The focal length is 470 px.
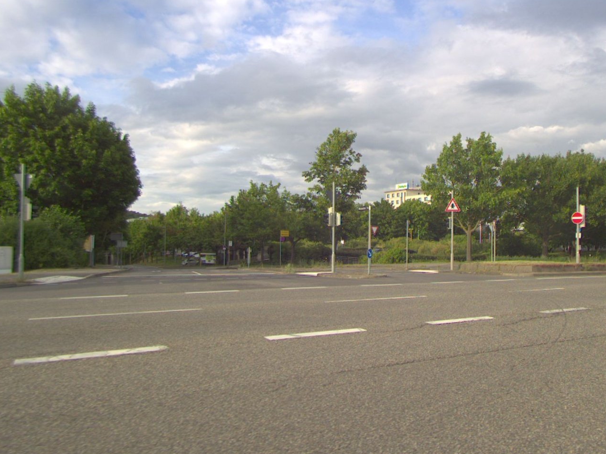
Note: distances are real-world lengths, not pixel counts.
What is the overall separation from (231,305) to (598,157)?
1748 inches

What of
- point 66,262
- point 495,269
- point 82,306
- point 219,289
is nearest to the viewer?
point 82,306

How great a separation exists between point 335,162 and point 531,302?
131 ft

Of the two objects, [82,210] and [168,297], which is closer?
[168,297]

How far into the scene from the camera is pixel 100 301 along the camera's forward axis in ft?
34.9

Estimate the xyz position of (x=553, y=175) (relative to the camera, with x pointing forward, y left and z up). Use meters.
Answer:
(38.97, -21.93, 4.29)

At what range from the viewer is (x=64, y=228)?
104ft

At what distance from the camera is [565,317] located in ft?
26.1

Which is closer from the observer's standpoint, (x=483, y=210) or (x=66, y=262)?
(x=66, y=262)

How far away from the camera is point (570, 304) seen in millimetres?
9640

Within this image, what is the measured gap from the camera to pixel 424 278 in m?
16.9

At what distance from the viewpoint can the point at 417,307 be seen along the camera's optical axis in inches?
368

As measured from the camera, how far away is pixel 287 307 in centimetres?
952

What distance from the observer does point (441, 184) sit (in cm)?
3912

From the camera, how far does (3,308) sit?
31.1 ft

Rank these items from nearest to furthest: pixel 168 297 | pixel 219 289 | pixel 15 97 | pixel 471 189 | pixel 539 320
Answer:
pixel 539 320 < pixel 168 297 < pixel 219 289 < pixel 15 97 < pixel 471 189

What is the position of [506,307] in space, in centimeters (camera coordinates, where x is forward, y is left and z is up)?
(932, -420, -161)

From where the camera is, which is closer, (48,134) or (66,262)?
(66,262)

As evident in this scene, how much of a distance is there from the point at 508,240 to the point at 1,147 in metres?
44.8

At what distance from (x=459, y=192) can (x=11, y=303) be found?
32.5 m

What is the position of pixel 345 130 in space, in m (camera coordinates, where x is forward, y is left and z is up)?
(46.22, -4.32, 9.25)

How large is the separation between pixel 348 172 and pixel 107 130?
2353cm

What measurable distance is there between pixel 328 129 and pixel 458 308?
3934cm
